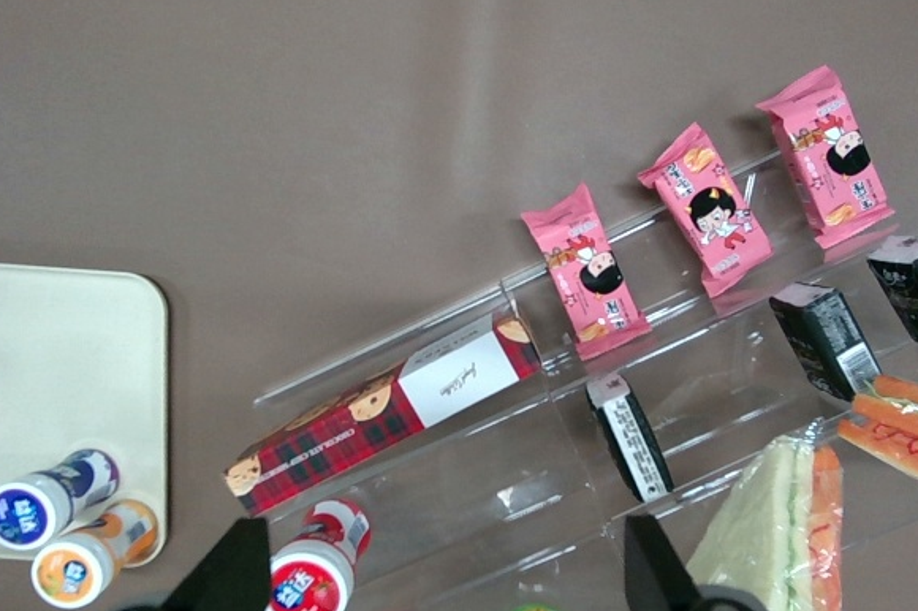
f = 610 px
<question>How much do the fingers need to go left or right to get in line with the rack near (673, 407)?</question>
<answer>right: 166 millimeters</answer>
<question>Q: in the gripper frame, how should the end effector translate to align with the sandwich near (777, 526)?</question>
<answer>right: 166 millimeters, down: 86 millimeters</answer>
<question>how far in front of the tool tip is the rack near (673, 407), along the approach</question>
<answer>367 millimeters</answer>
